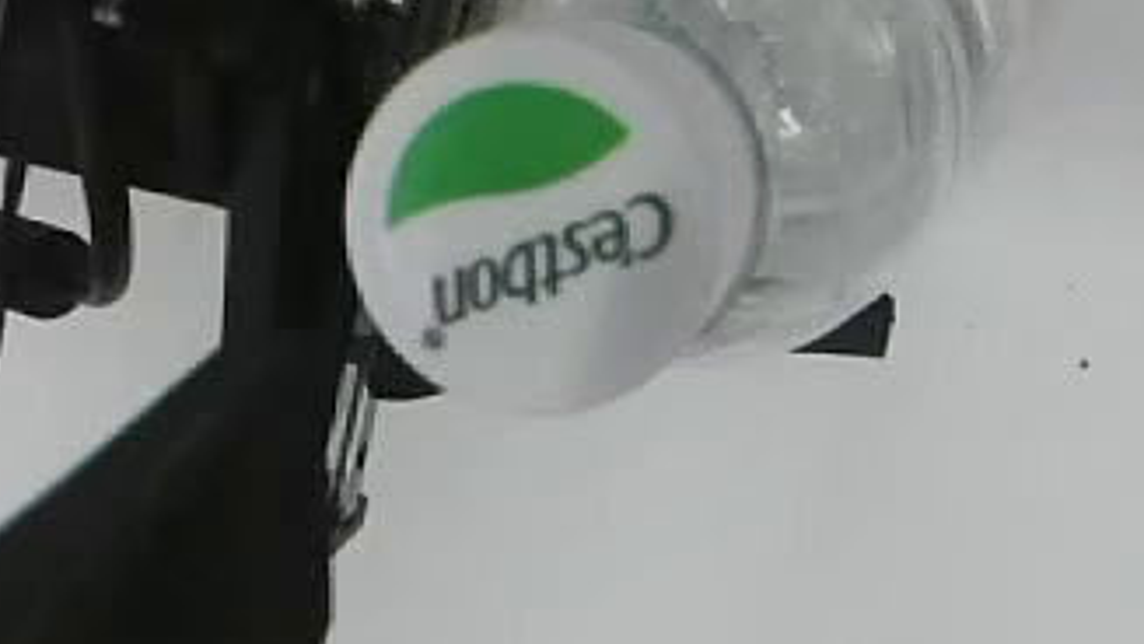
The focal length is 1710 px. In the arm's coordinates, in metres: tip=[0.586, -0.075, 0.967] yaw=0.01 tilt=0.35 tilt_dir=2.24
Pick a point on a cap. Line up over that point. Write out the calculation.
Cap: pixel (544, 215)
Where the gripper would land: (939, 167)
Offset right in the image ≈ -0.024 m
Offset up in the image ≈ 0.011 m, after correcting for the viewing angle (in raw pixels, the point is below the landing spot)
Image right, in the arm's axes = (cos(yaw), sin(yaw)) = (cos(0.01), sin(0.01)) = (1.000, 0.010)
Image up, in the arm's axes = (-sin(yaw), cos(yaw)) = (-0.010, 1.000)
Move = offset right · image right + offset up · image up = -0.024 · (1.000, 0.010) + 0.011 · (-0.010, 1.000) = (-0.024, 0.011) m
Goal = tip + move = (0.586, -0.075) + (-0.024, 0.011) = (0.562, -0.064) m
Length of the move = √((-0.024)² + 0.011²) = 0.026 m
Already lined up (within 0.02 m)? 0.026 ≥ 0.02, so no
